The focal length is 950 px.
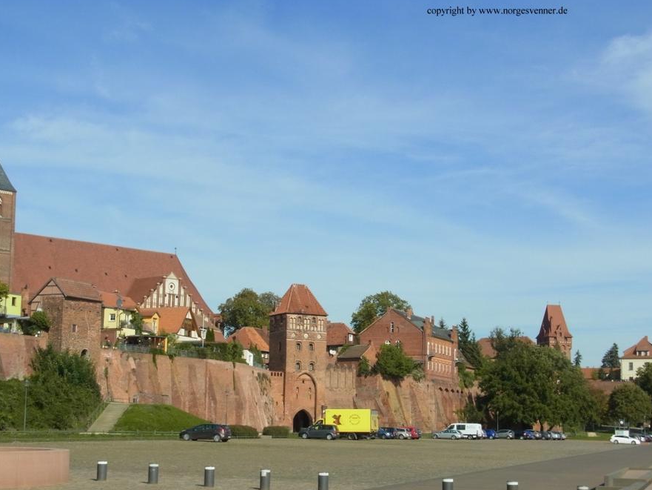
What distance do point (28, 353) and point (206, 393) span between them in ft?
58.5

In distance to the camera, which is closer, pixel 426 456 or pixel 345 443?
pixel 426 456

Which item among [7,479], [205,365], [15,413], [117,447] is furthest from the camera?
[205,365]

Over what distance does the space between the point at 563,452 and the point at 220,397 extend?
3425 centimetres

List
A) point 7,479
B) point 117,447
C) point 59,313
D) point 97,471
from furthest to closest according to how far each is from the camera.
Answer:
1. point 59,313
2. point 117,447
3. point 97,471
4. point 7,479

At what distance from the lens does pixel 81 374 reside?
2460 inches

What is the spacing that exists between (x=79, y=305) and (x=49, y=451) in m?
46.3

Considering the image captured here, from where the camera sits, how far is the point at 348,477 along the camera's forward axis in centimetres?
2614

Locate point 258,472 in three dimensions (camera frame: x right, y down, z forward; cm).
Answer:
(-193, 650, 2702)

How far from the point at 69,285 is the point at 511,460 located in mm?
38195

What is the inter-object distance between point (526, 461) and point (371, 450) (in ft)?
33.4

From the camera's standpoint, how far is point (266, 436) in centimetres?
7024

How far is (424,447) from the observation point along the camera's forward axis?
5386 cm

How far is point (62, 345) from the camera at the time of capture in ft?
211

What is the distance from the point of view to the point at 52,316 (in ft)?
214

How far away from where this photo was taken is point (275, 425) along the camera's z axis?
258 ft

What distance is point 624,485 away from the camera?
23.9 m

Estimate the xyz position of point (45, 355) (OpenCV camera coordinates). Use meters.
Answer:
(-18.69, 7.35, 62.70)

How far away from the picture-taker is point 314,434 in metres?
69.1

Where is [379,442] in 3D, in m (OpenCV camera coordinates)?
(3.47, 12.87, 61.71)

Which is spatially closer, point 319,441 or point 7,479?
point 7,479

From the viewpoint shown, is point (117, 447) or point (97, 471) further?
point (117, 447)

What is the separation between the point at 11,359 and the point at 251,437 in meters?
17.0
